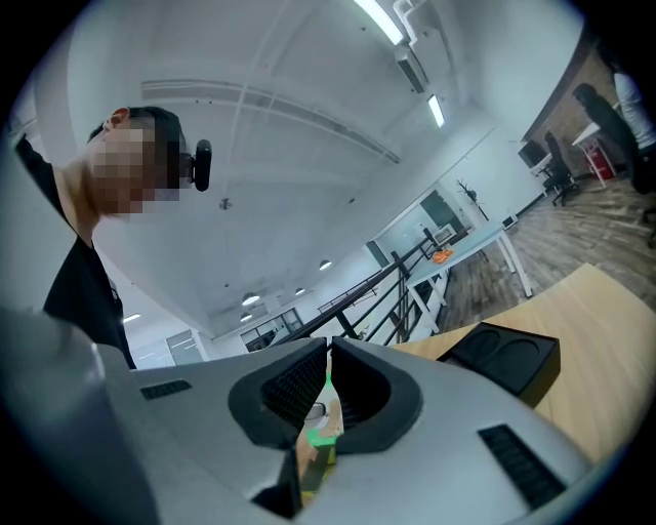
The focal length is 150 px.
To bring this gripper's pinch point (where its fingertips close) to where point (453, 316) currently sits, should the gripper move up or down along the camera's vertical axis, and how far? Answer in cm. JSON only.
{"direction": "down", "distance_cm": 64.3}

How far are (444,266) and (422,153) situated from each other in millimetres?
3921

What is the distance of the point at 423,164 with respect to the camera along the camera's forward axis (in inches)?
136.87

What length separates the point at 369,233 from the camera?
539.8 centimetres

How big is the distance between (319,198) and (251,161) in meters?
2.116

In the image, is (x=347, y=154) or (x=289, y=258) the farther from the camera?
(x=289, y=258)

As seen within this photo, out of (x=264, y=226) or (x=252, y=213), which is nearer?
(x=252, y=213)

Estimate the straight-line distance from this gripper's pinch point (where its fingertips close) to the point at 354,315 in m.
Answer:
6.532

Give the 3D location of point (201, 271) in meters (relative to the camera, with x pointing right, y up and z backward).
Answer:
(-3.404, -0.274, -3.449)

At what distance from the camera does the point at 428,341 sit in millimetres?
458

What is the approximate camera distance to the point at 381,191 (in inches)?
180.08

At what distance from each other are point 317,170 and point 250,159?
4.785 ft

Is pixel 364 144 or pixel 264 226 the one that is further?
pixel 264 226

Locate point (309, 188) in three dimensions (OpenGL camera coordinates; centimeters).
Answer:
(-46.5, 170.7, -341.4)

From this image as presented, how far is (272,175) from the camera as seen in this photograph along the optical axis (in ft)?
8.417

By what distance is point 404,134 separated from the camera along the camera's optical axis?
9.719ft

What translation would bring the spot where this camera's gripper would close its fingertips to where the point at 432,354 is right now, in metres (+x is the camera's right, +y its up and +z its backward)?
(0.332, -0.241, -0.284)

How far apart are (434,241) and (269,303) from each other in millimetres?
6622

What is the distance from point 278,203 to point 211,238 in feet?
5.476

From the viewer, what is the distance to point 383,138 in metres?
2.875

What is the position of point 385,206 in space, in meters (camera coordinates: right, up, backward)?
(1.836, 1.753, -4.670)

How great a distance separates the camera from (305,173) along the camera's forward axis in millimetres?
2975

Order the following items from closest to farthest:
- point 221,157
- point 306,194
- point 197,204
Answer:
point 221,157 < point 197,204 < point 306,194

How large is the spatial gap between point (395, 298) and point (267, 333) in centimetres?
613.1

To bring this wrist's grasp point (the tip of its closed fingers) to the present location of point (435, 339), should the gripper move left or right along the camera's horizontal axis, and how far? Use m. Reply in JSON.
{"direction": "right", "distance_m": 0.379}

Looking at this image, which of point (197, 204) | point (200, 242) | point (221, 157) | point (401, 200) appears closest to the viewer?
point (221, 157)

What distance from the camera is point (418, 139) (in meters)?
3.285
